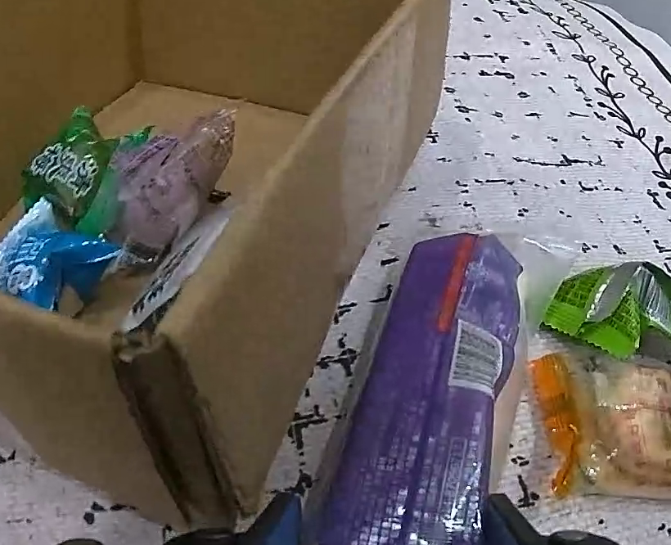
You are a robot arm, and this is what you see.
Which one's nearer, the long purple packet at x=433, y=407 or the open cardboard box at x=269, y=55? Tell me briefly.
The long purple packet is closest.
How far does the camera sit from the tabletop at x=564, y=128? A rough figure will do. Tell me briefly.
Depth: 29 cm.
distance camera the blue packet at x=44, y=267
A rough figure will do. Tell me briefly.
I'd estimate 17 cm.
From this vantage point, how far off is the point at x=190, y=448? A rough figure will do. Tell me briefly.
Somewhere near 10 cm.
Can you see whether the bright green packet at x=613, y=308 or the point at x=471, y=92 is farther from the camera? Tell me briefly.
The point at x=471, y=92 sits farther back.
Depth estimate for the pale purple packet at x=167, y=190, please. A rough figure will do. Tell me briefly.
Its depth is about 18 cm.
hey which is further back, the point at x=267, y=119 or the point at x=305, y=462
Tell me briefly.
My answer is the point at x=267, y=119.
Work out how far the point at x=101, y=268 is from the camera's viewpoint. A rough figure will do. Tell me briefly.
Looks like 18 cm.
